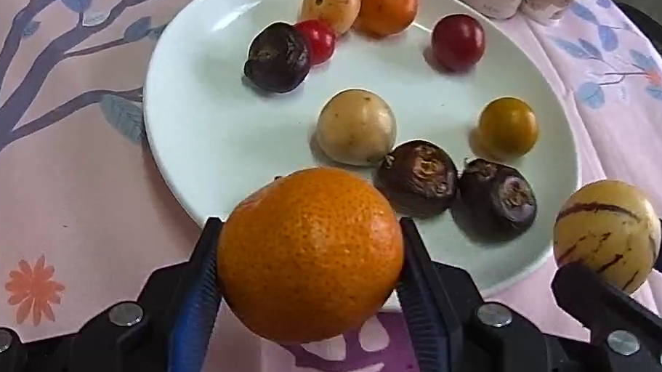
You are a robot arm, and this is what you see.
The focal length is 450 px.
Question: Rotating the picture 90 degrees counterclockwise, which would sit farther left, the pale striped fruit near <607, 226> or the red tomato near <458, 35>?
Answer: the red tomato

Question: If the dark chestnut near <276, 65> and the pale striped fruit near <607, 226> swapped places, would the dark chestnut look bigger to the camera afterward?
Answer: yes

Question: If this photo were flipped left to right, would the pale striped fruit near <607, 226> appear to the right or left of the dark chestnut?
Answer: left

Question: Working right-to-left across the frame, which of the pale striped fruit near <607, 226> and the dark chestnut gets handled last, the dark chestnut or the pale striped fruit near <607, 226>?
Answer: the dark chestnut

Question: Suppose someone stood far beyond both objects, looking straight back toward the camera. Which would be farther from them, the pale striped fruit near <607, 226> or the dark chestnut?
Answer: the pale striped fruit

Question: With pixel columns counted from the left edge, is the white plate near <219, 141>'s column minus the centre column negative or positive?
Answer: negative

